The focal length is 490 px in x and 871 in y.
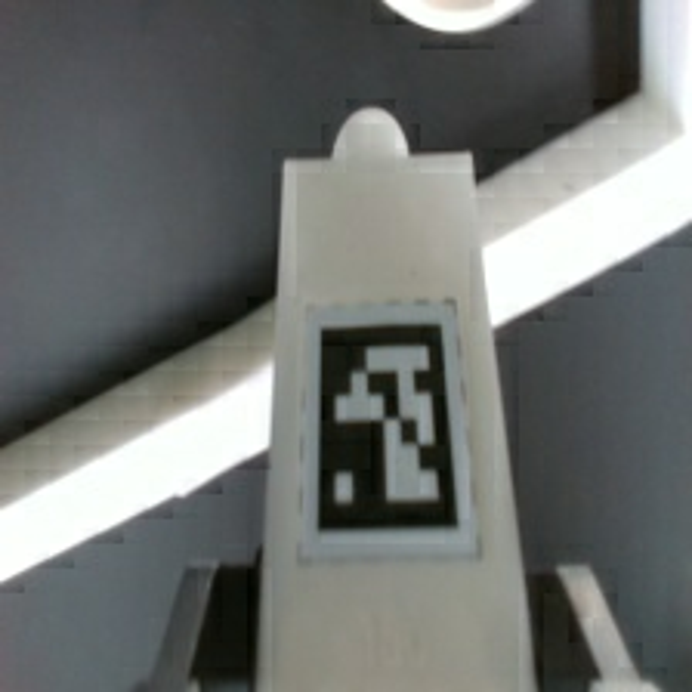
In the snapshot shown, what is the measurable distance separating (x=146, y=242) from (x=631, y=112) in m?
0.194

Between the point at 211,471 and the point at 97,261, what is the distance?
0.225ft

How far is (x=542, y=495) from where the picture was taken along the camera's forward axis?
25.6cm

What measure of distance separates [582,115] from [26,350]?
0.241m

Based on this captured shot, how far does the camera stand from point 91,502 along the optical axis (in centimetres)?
20.2

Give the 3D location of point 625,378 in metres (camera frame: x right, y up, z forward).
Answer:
(0.132, -0.010, 0.235)

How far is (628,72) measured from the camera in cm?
19.0

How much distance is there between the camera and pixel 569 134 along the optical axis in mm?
196

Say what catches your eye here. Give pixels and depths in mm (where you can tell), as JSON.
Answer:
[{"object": "rail", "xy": [573, 273], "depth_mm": 181}, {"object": "held leg block", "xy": [378, 341]}, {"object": "seat", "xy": [464, 10]}]

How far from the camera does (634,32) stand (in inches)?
7.32

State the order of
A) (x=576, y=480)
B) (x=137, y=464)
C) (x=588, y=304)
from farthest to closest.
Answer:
(x=576, y=480), (x=588, y=304), (x=137, y=464)

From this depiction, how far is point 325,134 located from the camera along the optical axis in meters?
0.192

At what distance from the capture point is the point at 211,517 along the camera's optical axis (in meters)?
0.248

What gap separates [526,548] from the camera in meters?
0.266

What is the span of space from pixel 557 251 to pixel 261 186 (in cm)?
11.4

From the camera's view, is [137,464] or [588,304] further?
[588,304]

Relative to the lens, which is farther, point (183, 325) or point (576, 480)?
point (576, 480)

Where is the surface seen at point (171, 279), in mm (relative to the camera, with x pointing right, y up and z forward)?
(-76, 14, 208)
